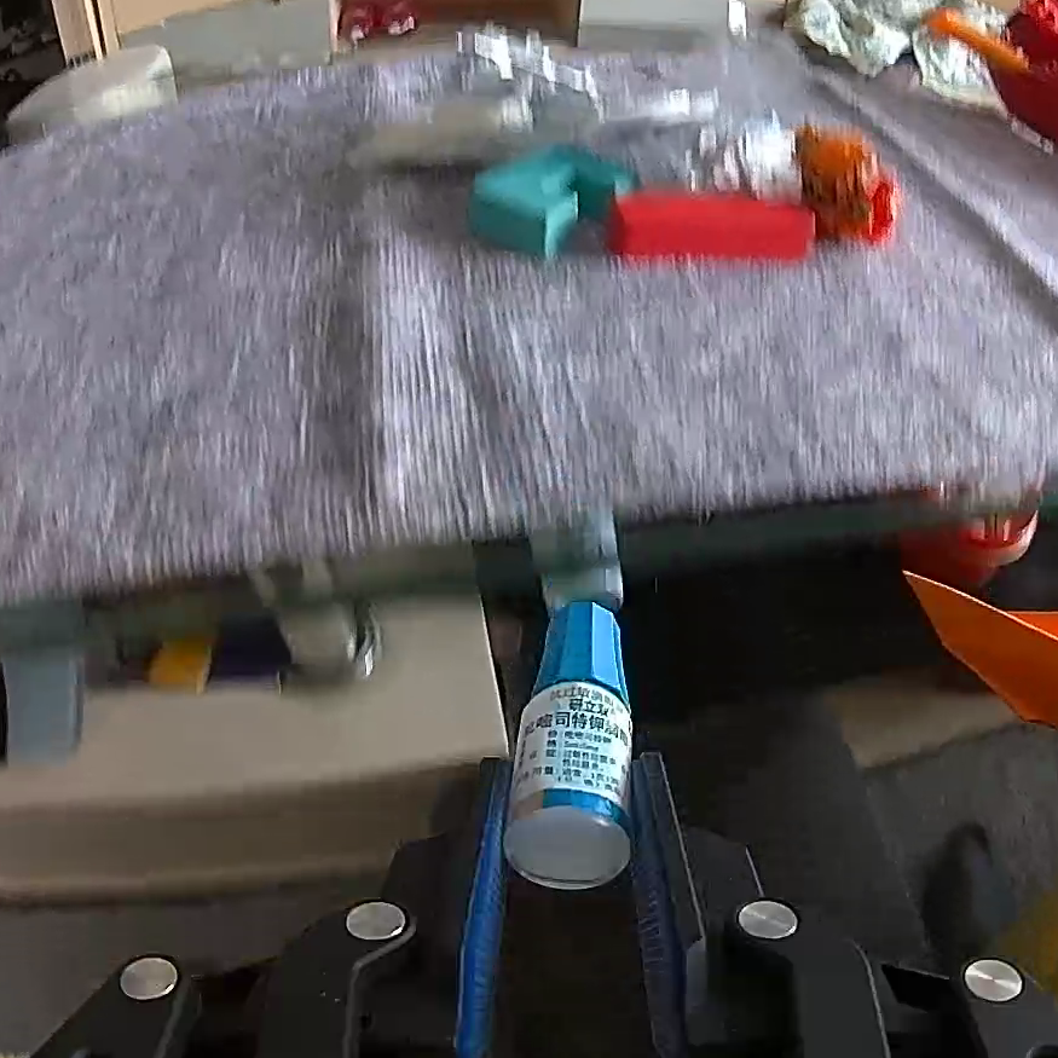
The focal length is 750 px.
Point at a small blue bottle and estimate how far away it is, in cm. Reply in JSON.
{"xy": [568, 837], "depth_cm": 10.4}
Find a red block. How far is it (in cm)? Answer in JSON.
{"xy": [716, 225], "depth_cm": 24.8}
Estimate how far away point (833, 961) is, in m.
0.068
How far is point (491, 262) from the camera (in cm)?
24.8
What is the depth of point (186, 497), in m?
0.181
